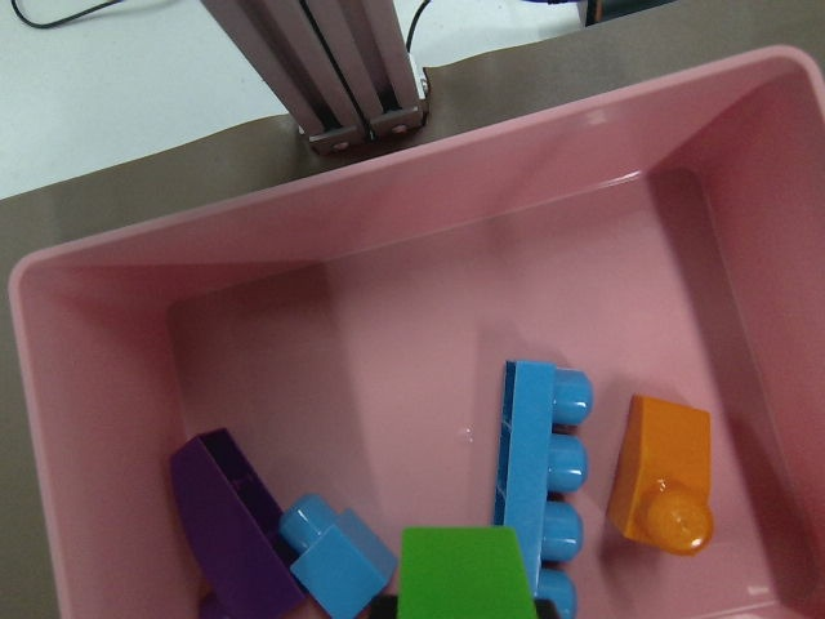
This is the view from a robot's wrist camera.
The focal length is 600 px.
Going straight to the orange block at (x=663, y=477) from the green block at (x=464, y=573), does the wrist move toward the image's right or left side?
Right.

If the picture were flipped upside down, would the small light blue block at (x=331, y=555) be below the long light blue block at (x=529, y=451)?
No.

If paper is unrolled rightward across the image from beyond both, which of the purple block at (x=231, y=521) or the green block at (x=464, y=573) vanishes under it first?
The purple block.

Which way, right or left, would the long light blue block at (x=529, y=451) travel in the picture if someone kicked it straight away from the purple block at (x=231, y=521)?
Right.

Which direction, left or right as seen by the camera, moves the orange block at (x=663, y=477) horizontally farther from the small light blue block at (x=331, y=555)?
Right.

